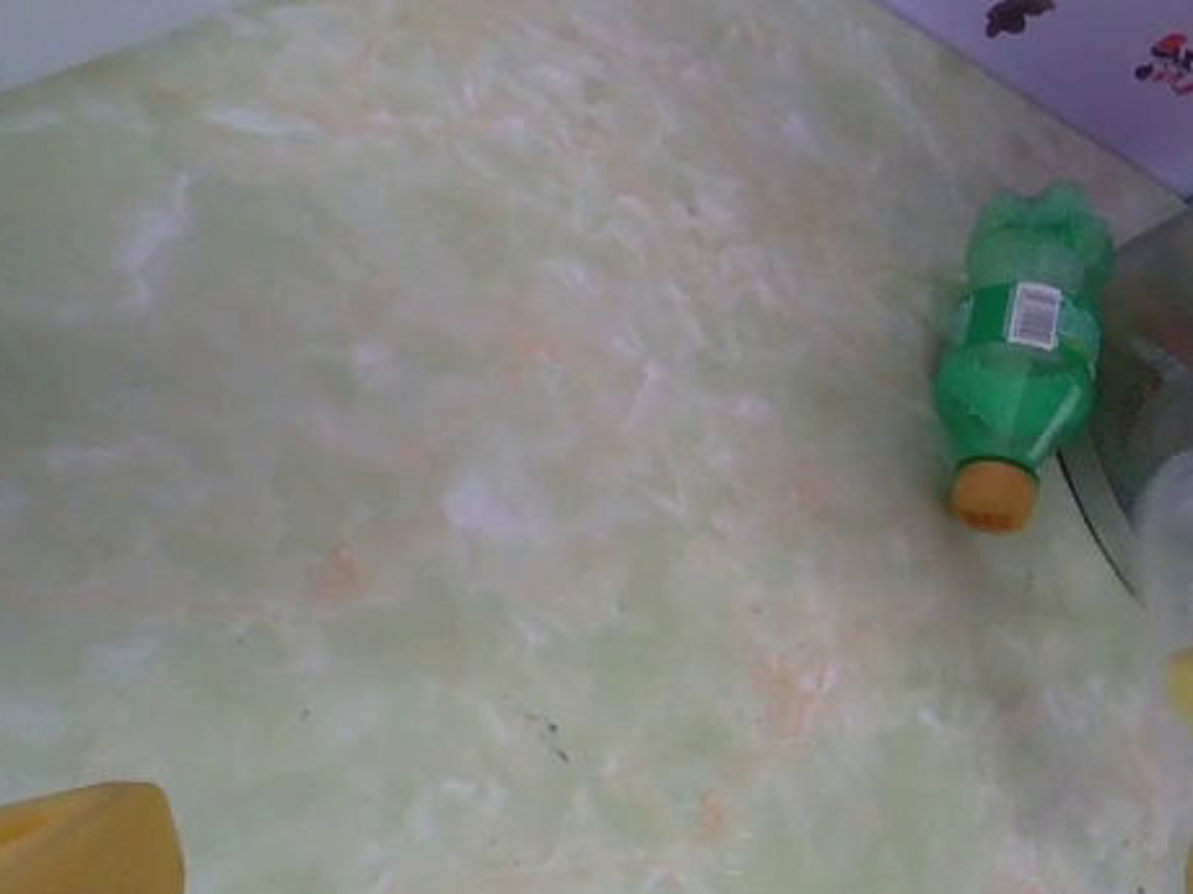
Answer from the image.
Estimate the bottle located at 1017,371's real width, not how big it looks in the image. In cm, please. A rough figure will do.
=> The real-world width of the bottle located at 1017,371 is close to 6 centimeters.
Looking at this photo, what's the depth of the bottle located at 1017,371? In cm, please. A rough figure will do.
=> The z-distance from the camera to the bottle located at 1017,371 is 39 centimeters.
